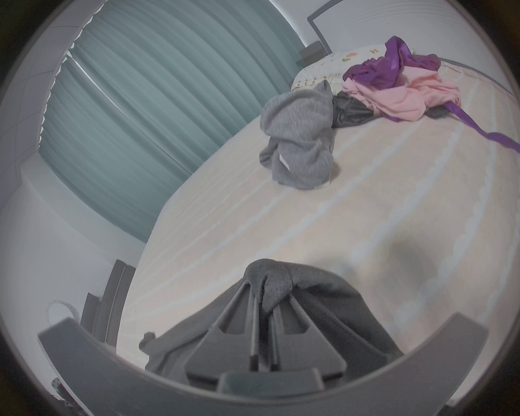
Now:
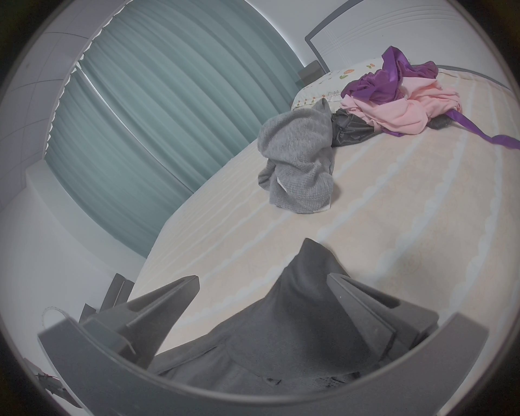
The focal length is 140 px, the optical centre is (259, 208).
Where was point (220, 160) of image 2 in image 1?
[217, 141]
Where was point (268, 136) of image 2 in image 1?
[271, 115]
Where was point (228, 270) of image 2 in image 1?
[233, 244]
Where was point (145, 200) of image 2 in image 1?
[142, 184]
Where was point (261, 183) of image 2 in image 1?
[262, 161]
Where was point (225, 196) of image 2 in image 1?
[225, 175]
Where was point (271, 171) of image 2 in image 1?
[273, 149]
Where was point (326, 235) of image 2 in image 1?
[326, 208]
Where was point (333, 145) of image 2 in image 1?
[333, 126]
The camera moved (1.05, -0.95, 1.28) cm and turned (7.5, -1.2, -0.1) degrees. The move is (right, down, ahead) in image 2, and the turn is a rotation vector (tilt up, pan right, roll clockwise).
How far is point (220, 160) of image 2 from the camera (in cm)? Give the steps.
In image 1: (217, 141)
Lens distortion: too large to triangulate
Depth by eye ≈ 133.4 cm
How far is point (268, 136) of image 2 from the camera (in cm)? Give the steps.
In image 1: (271, 115)
Lens distortion: too large to triangulate
Depth by eye ≈ 24.8 cm
